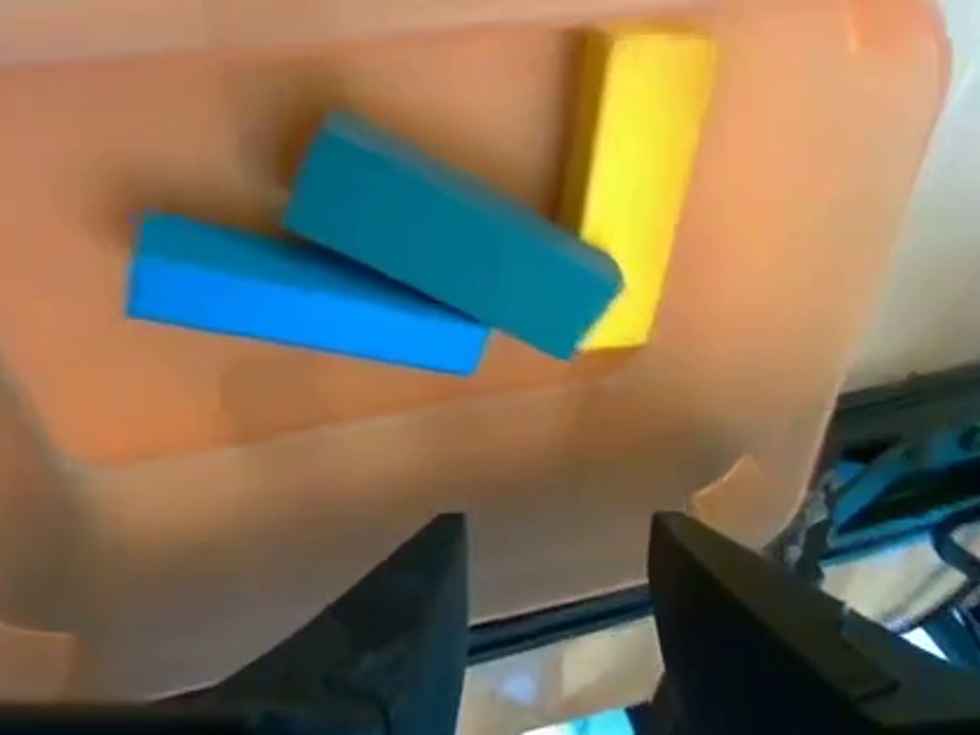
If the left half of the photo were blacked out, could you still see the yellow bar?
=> Yes
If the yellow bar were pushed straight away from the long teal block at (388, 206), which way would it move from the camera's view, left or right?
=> Right
